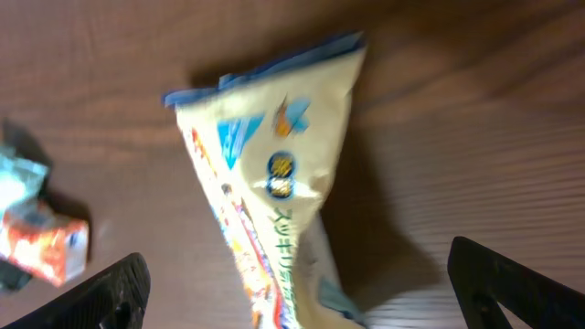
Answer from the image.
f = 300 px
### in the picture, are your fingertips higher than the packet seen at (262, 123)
no

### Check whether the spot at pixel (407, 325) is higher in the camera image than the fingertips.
no

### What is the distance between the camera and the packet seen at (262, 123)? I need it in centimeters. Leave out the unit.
13.4

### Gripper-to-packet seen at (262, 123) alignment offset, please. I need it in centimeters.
1.2 to the left, 3.2 up

